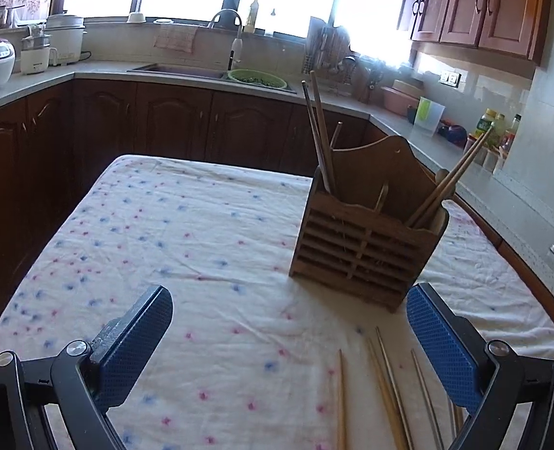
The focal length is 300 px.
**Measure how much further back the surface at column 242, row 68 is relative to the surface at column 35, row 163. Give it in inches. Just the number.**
25

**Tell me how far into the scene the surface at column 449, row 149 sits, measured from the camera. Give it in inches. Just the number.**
41

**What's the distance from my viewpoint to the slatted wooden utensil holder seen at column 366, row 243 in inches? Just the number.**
12

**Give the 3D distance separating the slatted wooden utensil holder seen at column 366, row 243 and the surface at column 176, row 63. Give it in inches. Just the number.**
67

